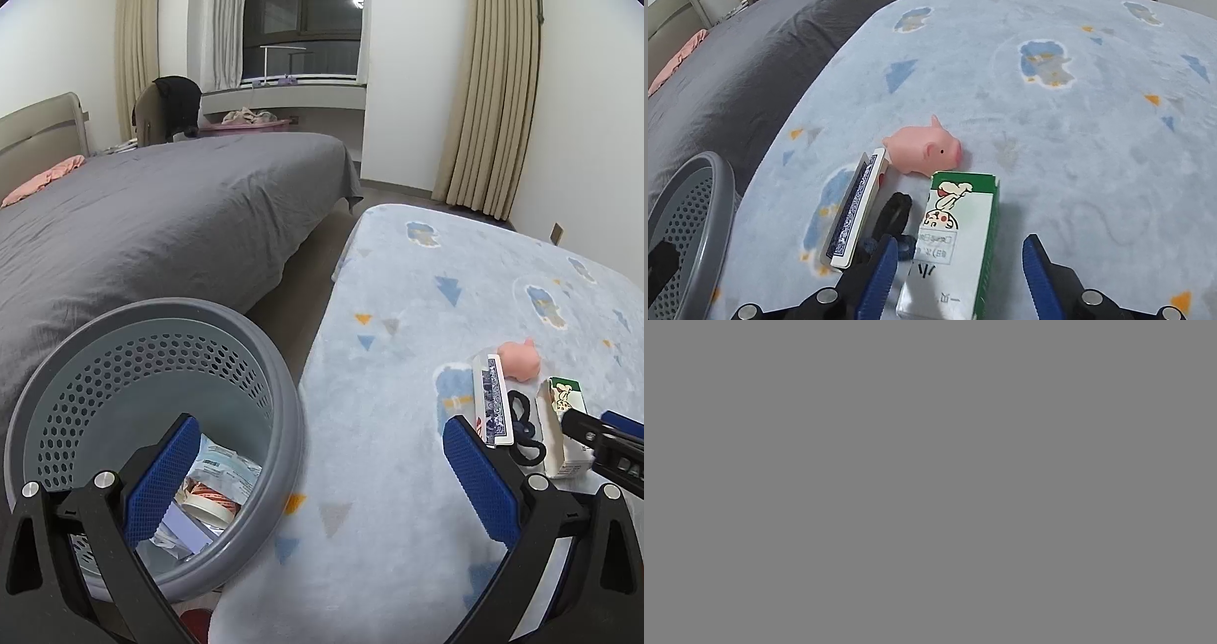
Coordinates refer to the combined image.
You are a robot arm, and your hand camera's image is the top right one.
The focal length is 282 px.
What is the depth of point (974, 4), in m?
0.35
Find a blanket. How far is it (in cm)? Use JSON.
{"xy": [1095, 118], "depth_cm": 19.8}
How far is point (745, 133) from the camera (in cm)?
42.5
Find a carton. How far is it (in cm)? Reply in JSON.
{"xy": [954, 255], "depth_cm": 12.7}
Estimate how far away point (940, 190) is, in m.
0.15
